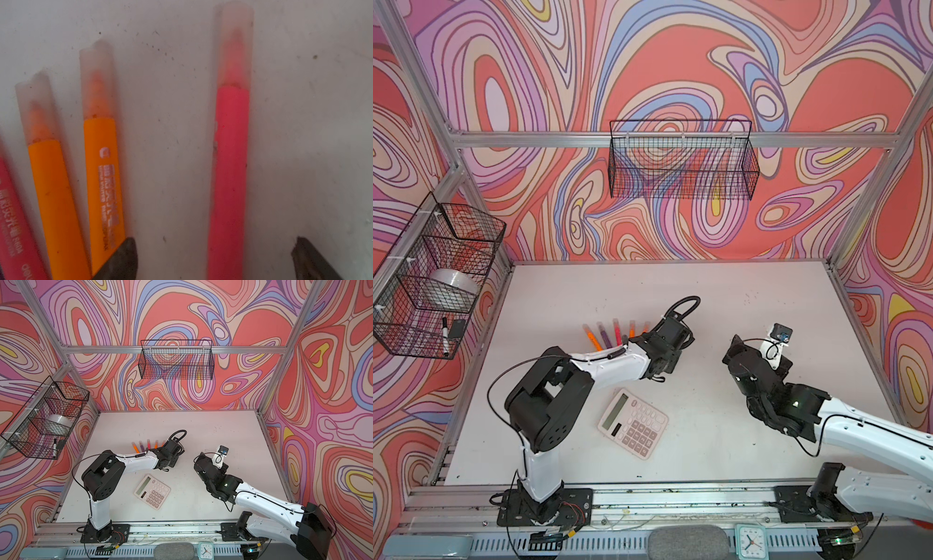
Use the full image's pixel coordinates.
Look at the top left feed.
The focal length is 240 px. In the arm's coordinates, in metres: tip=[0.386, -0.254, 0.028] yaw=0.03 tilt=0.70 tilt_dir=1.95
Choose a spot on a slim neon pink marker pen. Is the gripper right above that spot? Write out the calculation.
Slim neon pink marker pen: pixel (228, 203)
Going straight down, the gripper lands at: (218, 250)
Gap right in the image ≈ 0.005 m
Gap up in the image ≈ 0.018 m
Image right, in the arm's axes = (cos(yaw), sin(yaw)) = (cos(0.03), sin(0.03)) = (1.000, 0.030)
Image up, in the arm's axes = (-sin(yaw), cos(yaw)) = (-0.030, 1.000)
Move = gap right * image right + gap up * image up = 0.005 * (1.000, 0.030) + 0.018 * (-0.030, 1.000) = (0.004, 0.018) m
New position = tip + move = (0.386, -0.254) + (0.004, 0.018) = (0.390, -0.236) m
Length of the move = sqrt(0.004^2 + 0.018^2) = 0.018 m
Lined up (within 0.02 m)? 0.018 < 0.02, so yes
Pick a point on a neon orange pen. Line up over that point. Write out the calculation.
Neon orange pen: pixel (104, 189)
Going straight down, the gripper lands at: (218, 250)
Gap right in the image ≈ -0.057 m
Gap up in the image ≈ 0.023 m
Image right, in the arm's axes = (cos(yaw), sin(yaw)) = (cos(0.03), sin(0.03)) = (1.000, 0.030)
Image up, in the arm's axes = (-sin(yaw), cos(yaw)) = (-0.030, 1.000)
Move = gap right * image right + gap up * image up = -0.057 * (1.000, 0.030) + 0.023 * (-0.030, 1.000) = (-0.058, 0.021) m
New position = tip + move = (0.386, -0.254) + (-0.058, 0.021) = (0.328, -0.233) m
Length of the move = sqrt((-0.058)^2 + 0.021^2) = 0.062 m
Lined up already (within 0.02 m)? 0.062 >= 0.02, so no
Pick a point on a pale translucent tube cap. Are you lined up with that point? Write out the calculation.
Pale translucent tube cap: pixel (234, 42)
Going straight down, the gripper lands at: (218, 250)
Gap right in the image ≈ 0.009 m
Gap up in the image ≈ 0.088 m
Image right, in the arm's axes = (cos(yaw), sin(yaw)) = (cos(0.03), sin(0.03)) = (1.000, 0.030)
Image up, in the arm's axes = (-sin(yaw), cos(yaw)) = (-0.030, 1.000)
Move = gap right * image right + gap up * image up = 0.009 * (1.000, 0.030) + 0.088 * (-0.030, 1.000) = (0.006, 0.088) m
New position = tip + move = (0.386, -0.254) + (0.006, 0.088) = (0.392, -0.166) m
Length of the move = sqrt(0.006^2 + 0.088^2) = 0.088 m
Lined up (within 0.02 m)? 0.088 >= 0.02, so no
